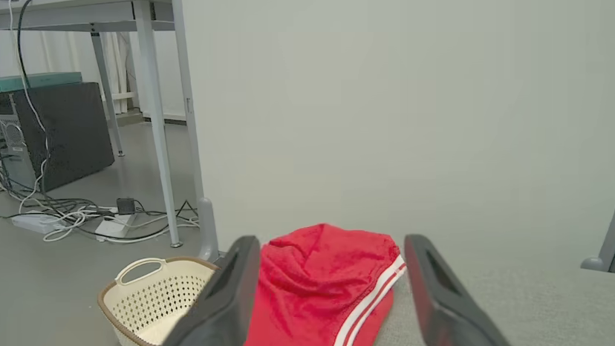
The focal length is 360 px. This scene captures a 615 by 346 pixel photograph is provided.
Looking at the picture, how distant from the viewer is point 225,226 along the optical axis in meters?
1.068

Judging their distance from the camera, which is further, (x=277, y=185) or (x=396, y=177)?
(x=277, y=185)

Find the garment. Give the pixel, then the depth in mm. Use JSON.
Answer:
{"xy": [312, 316], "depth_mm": 313}

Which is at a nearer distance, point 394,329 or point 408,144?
point 394,329

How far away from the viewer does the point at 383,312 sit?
0.336 meters

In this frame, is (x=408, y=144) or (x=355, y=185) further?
(x=355, y=185)

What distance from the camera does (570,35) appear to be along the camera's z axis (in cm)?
63.6

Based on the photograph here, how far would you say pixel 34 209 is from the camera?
1593 millimetres

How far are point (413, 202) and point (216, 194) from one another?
541mm

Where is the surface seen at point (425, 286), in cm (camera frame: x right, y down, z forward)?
(2.8, 2.6, 8.1)

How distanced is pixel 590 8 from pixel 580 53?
0.072 meters

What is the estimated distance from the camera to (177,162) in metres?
2.232

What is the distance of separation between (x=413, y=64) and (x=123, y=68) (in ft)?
11.371

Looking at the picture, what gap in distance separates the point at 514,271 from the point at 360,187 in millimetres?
469

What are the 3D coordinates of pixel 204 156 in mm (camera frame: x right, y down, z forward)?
(-273, -41, 1019)

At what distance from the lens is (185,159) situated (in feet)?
7.442

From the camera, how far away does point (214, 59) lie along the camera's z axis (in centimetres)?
92.3

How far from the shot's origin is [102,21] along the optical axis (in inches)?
49.54
